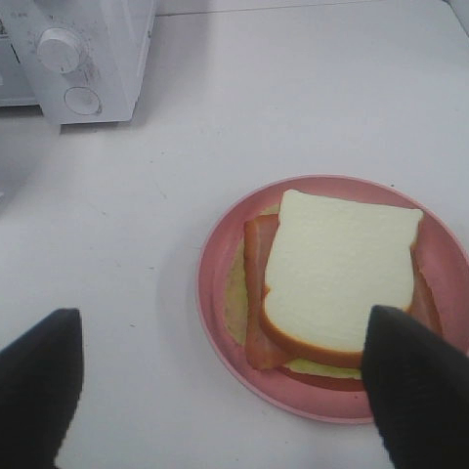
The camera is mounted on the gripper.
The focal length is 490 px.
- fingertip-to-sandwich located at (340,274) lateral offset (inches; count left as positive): -3.4
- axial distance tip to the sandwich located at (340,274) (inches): 8.1
